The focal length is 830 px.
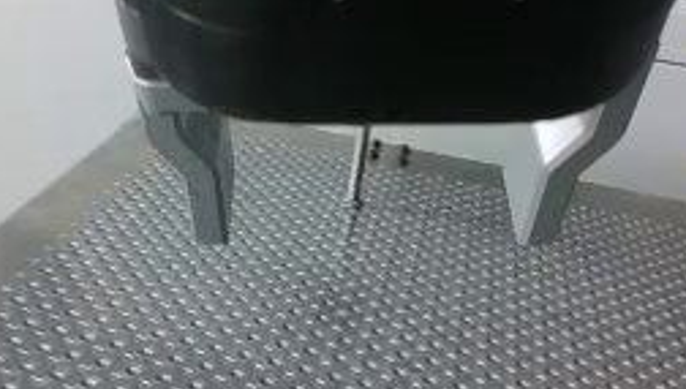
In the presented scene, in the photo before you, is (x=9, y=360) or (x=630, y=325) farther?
(x=630, y=325)

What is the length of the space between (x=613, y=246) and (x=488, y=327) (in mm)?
204

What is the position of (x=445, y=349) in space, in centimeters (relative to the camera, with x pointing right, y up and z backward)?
(7.0, -10.7, -57.3)

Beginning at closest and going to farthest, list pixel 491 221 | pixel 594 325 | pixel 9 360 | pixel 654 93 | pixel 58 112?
pixel 9 360 → pixel 594 325 → pixel 491 221 → pixel 654 93 → pixel 58 112

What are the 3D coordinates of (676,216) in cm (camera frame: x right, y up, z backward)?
(32.6, -2.1, -82.6)

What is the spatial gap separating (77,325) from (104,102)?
39.07 inches

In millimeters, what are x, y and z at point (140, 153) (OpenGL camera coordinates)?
(-194, 39, -782)

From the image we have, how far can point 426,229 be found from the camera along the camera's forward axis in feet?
2.390

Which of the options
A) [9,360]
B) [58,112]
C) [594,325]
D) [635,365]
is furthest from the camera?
[58,112]

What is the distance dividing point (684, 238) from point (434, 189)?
234 millimetres

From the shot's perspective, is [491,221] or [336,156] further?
[336,156]

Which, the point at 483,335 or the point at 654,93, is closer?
the point at 483,335

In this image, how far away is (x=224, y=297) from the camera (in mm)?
590

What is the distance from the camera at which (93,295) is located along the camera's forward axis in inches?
22.48

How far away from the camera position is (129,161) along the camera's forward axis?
0.762 metres

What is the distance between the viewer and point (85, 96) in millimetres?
1466

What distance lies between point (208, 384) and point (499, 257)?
300 mm

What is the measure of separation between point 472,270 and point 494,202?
139 millimetres

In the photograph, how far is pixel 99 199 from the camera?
69.1 centimetres

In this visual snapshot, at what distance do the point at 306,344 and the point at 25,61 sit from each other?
3.627 ft

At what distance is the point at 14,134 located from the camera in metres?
1.535

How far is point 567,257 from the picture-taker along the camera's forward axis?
72.0cm

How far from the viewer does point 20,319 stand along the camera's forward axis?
0.535m
